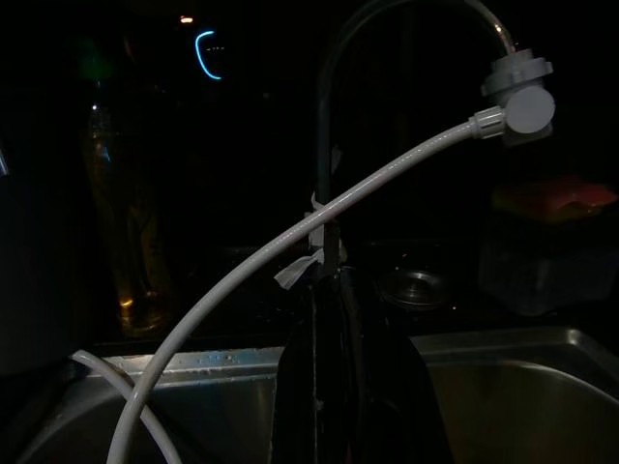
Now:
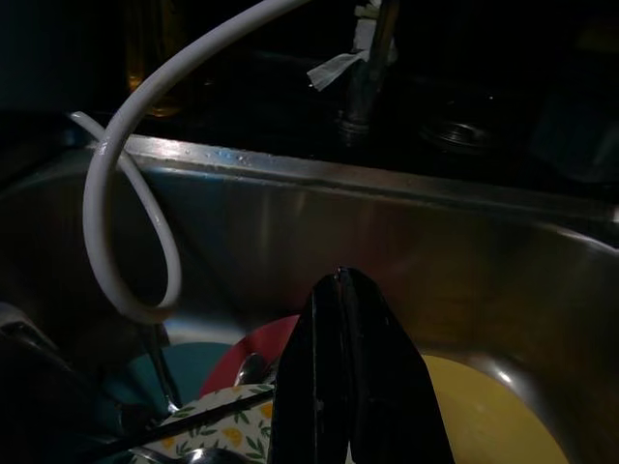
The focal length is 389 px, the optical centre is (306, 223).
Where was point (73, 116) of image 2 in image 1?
[75, 356]
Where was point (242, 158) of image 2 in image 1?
[230, 357]
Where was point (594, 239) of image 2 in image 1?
[554, 369]
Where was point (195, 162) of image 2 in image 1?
[190, 371]
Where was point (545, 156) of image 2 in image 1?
[494, 292]
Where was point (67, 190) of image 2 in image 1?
[75, 434]
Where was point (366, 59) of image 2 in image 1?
[321, 261]
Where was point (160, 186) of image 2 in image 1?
[157, 399]
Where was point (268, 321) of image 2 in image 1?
out of view
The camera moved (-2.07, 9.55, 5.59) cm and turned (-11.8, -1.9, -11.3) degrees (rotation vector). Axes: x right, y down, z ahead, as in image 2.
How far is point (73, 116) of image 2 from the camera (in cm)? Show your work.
In image 1: (75, 356)
Lens distortion: small
Without the rotation = (75, 356) rotated by (11.8, 1.9, 11.3) degrees = (87, 227)
Shift in y = 227 - 116 = 111 px
Pixels from centre = 227 - 223 = 4 px
Depth = (focal length * move down - pixels from centre * move ahead) / shift = (389 * 9.55 - 4 * 5.59) / 111 = (3714.95 - 22.36) / 111 = 3692.59 / 111 = 33.3 cm
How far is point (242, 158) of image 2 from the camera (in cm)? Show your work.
In image 1: (230, 357)
Lens distortion: small
Without the rotation = (230, 357) rotated by (11.8, 1.9, 11.3) degrees = (230, 257)
Shift in y = 257 - 158 = 99 px
Pixels from centre = 257 - 223 = 34 px
Depth = (focal length * move down - pixels from centre * move ahead) / shift = (389 * 9.55 - 34 * 5.59) / 99 = (3714.95 - 190.06) / 99 = 3524.89 / 99 = 35.6 cm
